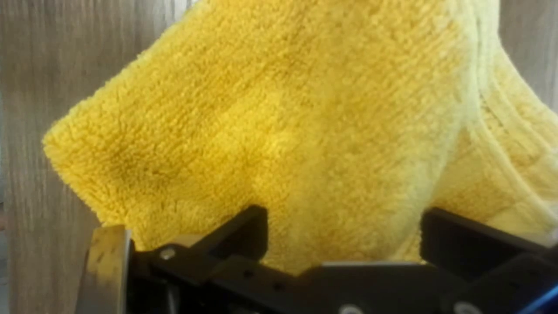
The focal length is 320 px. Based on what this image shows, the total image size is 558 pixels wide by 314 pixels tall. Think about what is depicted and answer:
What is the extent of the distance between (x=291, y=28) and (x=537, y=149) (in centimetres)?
11.0

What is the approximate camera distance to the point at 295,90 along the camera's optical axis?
0.407 feet

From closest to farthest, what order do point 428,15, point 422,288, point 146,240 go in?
1. point 422,288
2. point 428,15
3. point 146,240

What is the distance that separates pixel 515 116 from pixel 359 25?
0.248 feet

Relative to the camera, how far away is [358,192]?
0.127m

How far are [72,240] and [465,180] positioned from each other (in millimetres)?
175

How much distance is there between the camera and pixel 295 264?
0.457ft

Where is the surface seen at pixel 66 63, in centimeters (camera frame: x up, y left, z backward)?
(4.1, 9.1, -13.8)

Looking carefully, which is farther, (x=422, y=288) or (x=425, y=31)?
(x=425, y=31)

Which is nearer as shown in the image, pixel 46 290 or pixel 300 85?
pixel 300 85

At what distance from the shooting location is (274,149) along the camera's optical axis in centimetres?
13.0

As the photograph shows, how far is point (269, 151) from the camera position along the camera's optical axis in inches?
5.12

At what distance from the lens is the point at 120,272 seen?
8.6cm

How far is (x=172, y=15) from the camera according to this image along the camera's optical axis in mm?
135

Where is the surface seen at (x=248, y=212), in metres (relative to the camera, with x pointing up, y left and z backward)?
(-0.022, 0.012, -0.128)

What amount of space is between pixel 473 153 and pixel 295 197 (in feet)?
0.246

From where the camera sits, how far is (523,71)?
0.134m

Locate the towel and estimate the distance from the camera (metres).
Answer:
(283,121), 0.127 metres
